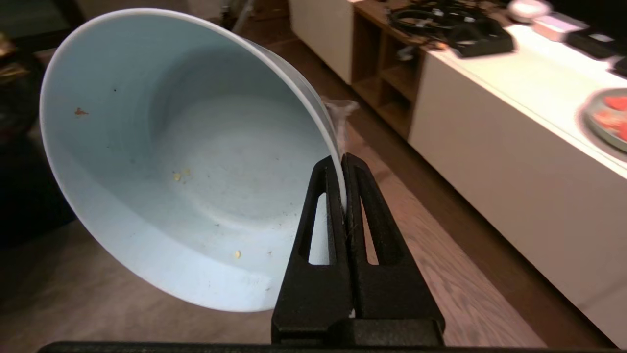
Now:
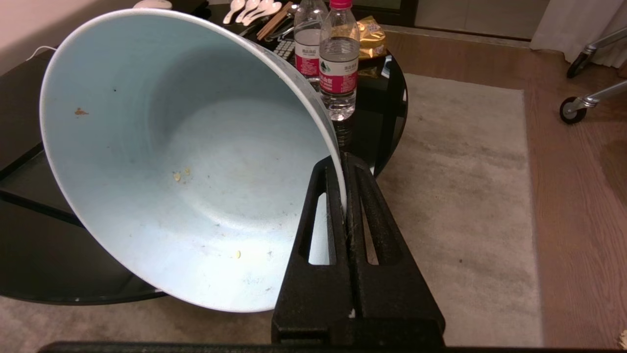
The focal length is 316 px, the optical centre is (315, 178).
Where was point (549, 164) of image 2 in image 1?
hidden
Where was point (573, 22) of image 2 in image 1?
out of view
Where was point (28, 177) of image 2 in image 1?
out of view
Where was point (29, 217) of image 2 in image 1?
out of view
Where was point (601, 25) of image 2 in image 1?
out of view
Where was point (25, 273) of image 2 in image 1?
out of view
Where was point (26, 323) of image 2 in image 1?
out of view
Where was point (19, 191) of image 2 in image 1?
out of view
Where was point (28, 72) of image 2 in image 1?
out of view
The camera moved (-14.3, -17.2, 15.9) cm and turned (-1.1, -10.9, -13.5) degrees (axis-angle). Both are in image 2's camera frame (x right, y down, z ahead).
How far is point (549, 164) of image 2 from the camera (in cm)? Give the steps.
In image 1: hidden, so can't triangulate
Depth: about 108.4 cm
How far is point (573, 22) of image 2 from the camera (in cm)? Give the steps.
In image 1: out of view, so can't triangulate
Depth: about 146.4 cm
